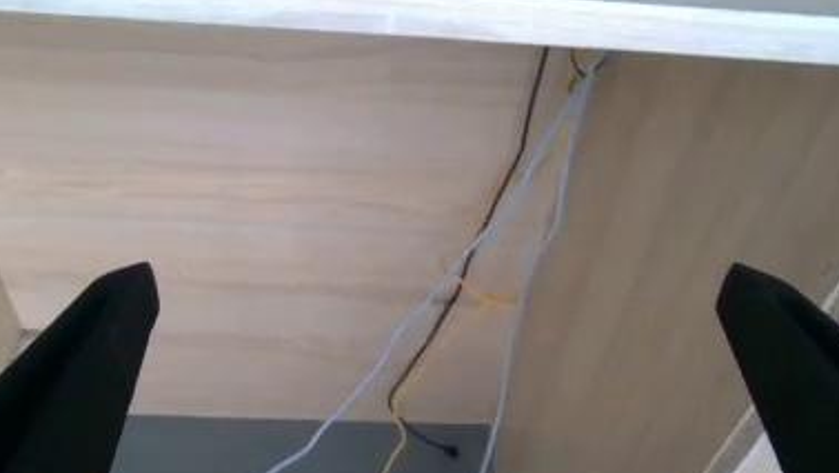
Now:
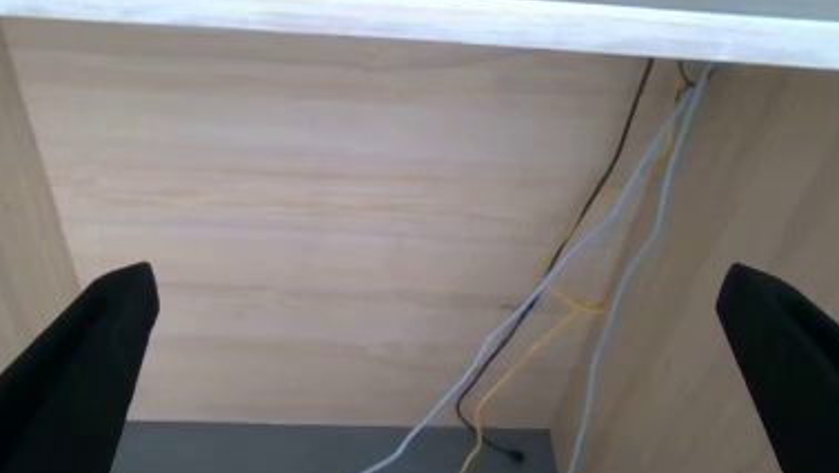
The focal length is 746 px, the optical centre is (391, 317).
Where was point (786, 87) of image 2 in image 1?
[658, 77]
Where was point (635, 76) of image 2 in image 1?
[532, 67]
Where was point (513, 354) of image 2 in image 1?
[440, 348]
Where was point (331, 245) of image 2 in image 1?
[245, 238]
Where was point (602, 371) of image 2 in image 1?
[522, 367]
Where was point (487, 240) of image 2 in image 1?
[400, 234]
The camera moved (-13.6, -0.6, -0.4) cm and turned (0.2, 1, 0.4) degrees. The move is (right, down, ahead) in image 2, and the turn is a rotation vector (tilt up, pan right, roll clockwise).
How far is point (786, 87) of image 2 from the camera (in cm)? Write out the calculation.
Same point in image 1: (658, 77)
Lens distortion: small
Without the rotation = (658, 77) rotated by (-0.2, -1, -0.4) degrees = (641, 80)
Parallax in x = 641 - 786 = -145 px
Pixels from centre = 641 - 391 = 250 px
Depth = (focal length * move right - pixels from centre * move ahead) / parallax = (746 * (-13.6) - 250 * (-0.4)) / (-145) = (-10145.6 - (-100)) / (-145) = -10045.6 / (-145) = 69.3 cm
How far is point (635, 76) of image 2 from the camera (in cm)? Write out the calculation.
Same point in image 1: (532, 67)
Lens distortion: small
Without the rotation = (532, 67) rotated by (-0.2, -1, -0.4) degrees = (517, 70)
Parallax in x = 517 - 635 = -118 px
Pixels from centre = 517 - 391 = 126 px
Depth = (focal length * move right - pixels from centre * move ahead) / parallax = (746 * (-13.6) - 126 * (-0.4)) / (-118) = (-10145.6 - (-50.4)) / (-118) = -10095.2 / (-118) = 85.6 cm
